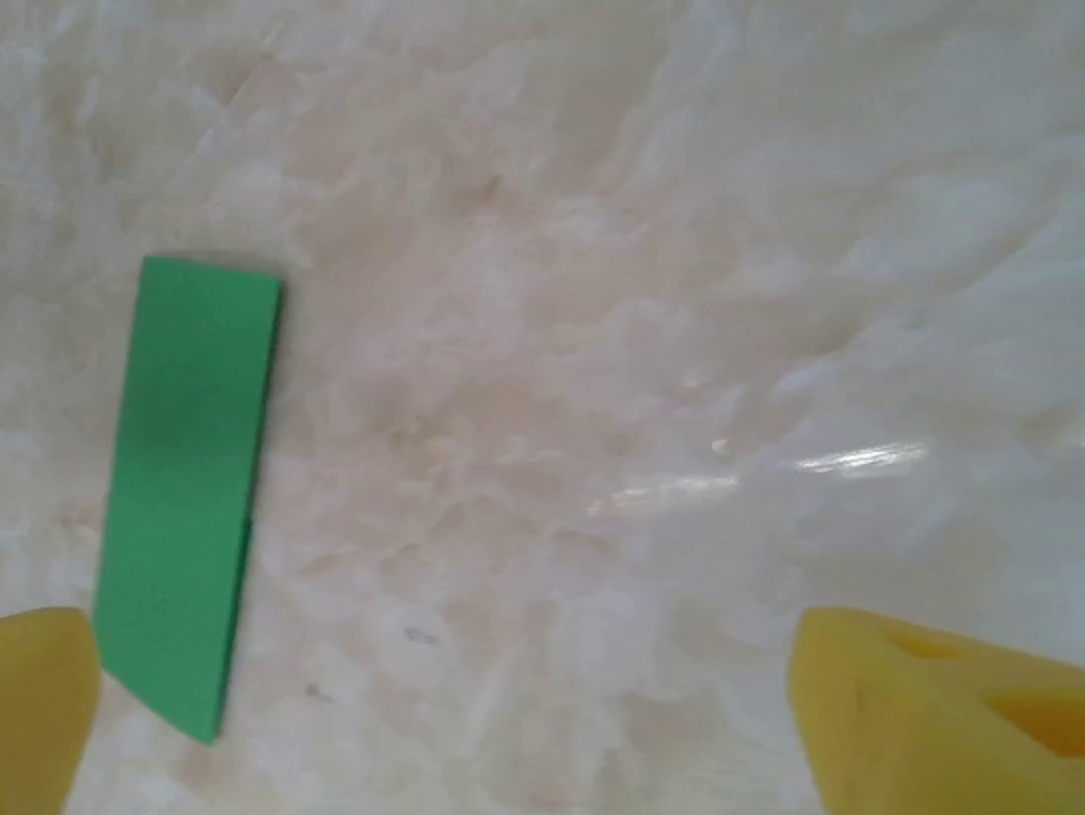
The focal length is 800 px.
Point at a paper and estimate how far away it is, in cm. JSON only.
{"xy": [188, 485], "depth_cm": 33.1}
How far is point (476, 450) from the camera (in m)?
0.26
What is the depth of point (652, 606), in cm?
22.7
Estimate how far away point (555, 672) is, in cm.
24.1
